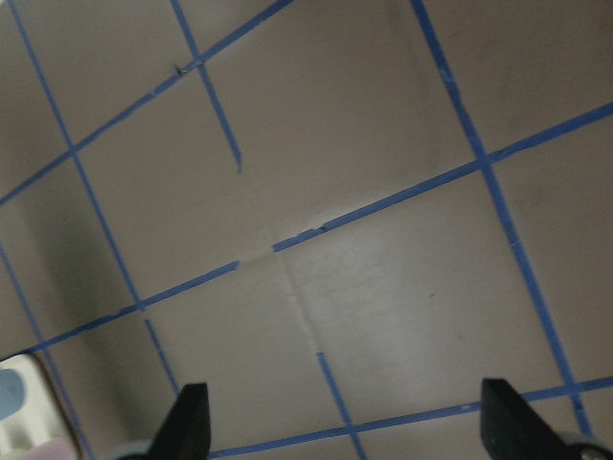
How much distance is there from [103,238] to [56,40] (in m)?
0.274

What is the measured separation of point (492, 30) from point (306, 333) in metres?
0.376

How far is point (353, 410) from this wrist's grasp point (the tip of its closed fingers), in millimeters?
409

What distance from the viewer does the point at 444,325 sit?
0.472 m

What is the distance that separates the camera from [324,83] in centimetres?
46.8

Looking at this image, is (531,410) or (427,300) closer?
(531,410)

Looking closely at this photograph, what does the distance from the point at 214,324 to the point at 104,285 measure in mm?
191

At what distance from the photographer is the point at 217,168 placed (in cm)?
54.0

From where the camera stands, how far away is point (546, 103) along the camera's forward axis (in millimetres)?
395

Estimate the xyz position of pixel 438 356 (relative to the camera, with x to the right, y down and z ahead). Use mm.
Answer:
(140, 136, 481)

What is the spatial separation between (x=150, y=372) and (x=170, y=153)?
323mm

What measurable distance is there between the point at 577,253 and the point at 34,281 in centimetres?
75.7

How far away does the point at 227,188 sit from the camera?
541mm

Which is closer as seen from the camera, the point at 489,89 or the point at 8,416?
the point at 489,89

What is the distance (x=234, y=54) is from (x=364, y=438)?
1.559 ft

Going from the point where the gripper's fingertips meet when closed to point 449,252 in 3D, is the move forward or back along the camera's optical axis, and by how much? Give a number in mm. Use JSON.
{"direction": "forward", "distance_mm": 295}

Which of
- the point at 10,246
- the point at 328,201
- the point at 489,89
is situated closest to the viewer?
the point at 489,89

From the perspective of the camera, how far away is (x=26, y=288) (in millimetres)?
727

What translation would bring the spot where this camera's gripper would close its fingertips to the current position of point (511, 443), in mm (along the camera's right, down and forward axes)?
(44, 1, -38)

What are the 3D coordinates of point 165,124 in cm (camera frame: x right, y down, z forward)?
(-17.9, -13.2, 55.6)

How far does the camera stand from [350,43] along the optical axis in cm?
45.0

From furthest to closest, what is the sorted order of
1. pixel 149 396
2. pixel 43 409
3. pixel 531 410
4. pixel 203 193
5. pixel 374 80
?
pixel 43 409 > pixel 149 396 > pixel 203 193 > pixel 374 80 > pixel 531 410

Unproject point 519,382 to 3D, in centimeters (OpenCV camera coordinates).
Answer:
(21.5, 15.6, 45.4)

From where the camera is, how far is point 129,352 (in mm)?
663

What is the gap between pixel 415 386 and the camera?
0.499m

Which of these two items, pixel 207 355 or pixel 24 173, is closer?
pixel 207 355

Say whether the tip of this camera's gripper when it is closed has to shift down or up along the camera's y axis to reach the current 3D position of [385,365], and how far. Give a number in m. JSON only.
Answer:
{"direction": "down", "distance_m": 0.097}
